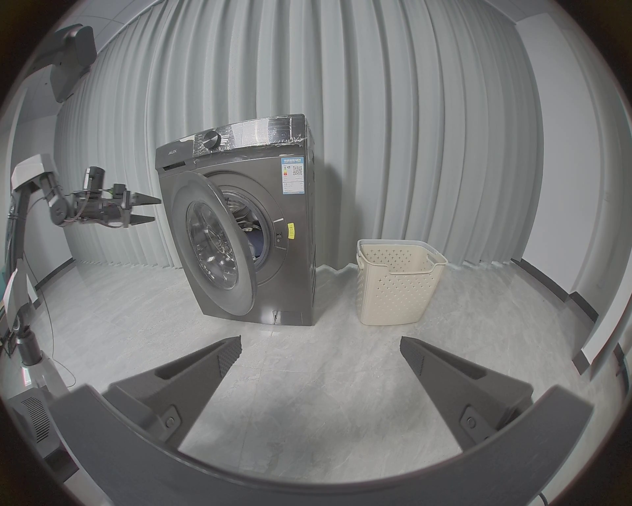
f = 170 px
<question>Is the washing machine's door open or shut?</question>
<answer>The washing machine's door is open.</answer>
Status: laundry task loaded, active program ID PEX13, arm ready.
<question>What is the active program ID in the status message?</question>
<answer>The active program ID is PEX13.</answer>
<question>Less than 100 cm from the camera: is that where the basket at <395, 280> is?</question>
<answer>Yes</answer>
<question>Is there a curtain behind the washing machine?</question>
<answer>Yes, a pale grey curtain hangs behind the washing machine.</answer>
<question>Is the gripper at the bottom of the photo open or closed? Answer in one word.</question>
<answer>Open</answer>
